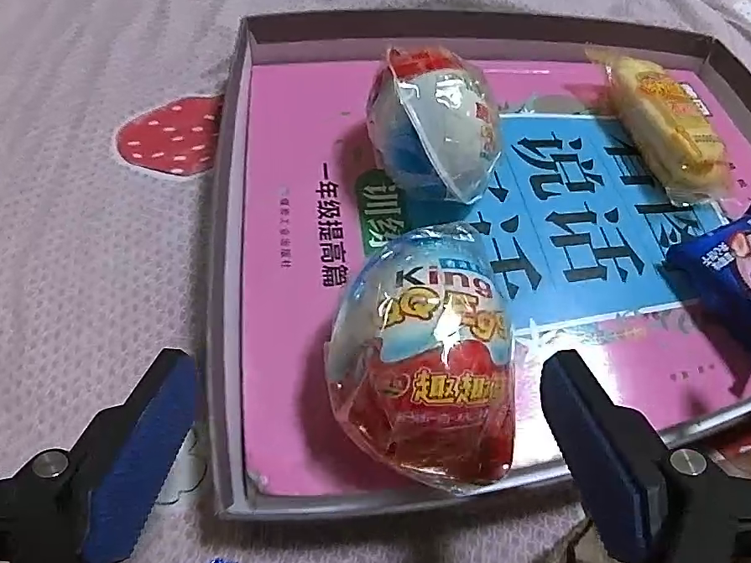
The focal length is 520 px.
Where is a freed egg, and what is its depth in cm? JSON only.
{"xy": [425, 355], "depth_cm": 12.3}
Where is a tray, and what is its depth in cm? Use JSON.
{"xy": [226, 315], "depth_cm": 15.6}
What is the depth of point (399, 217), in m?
0.21
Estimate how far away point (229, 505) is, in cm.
11.3
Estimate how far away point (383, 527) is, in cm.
13.6
